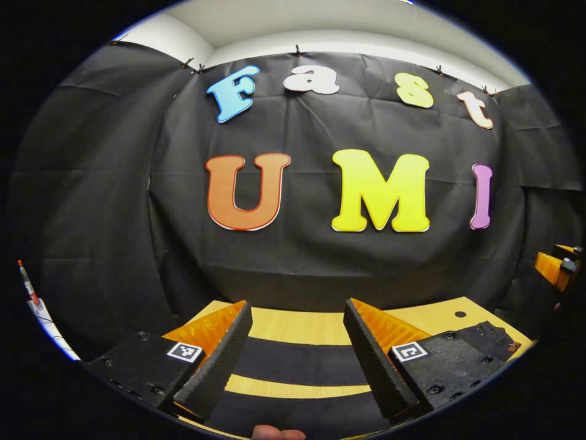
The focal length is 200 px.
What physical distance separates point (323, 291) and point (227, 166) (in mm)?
612

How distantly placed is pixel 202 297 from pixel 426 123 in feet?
3.984

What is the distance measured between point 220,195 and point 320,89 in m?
0.612

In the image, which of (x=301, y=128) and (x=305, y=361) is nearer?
(x=305, y=361)

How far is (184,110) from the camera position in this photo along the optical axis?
0.618m

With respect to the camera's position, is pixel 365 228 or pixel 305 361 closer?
pixel 305 361

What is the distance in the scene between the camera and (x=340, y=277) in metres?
0.623

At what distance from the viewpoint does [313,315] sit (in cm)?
61.9

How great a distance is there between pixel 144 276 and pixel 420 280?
1022 millimetres

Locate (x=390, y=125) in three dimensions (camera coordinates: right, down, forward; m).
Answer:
(0.361, -0.407, 0.587)

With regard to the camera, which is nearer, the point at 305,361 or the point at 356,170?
the point at 305,361

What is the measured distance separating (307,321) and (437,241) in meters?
0.565

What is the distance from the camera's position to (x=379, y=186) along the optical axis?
594 mm

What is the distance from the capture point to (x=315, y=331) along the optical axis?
0.507 meters

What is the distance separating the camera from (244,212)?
648 millimetres

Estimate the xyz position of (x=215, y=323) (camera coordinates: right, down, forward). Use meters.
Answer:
(-0.048, 0.071, 0.097)

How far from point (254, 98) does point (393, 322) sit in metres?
0.896

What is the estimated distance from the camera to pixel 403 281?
1.899 ft

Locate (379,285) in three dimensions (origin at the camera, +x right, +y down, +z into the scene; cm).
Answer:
(29.7, 25.8, 59.3)

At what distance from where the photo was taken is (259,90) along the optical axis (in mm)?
661

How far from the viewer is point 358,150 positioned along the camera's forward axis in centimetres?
60.1
